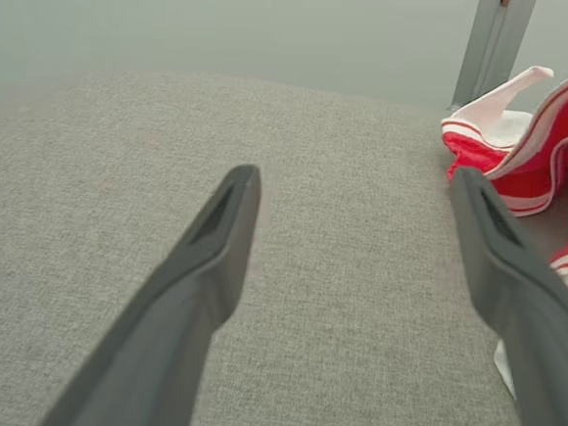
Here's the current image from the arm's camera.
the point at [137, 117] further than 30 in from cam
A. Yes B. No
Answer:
B
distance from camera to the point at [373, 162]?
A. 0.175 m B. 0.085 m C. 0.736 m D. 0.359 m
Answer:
D
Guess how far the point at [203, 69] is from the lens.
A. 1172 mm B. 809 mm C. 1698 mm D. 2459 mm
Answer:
B
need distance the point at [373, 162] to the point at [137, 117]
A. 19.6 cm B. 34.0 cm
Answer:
A
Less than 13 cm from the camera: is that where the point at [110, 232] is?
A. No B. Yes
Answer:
A
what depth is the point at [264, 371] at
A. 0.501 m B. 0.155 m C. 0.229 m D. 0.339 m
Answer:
C
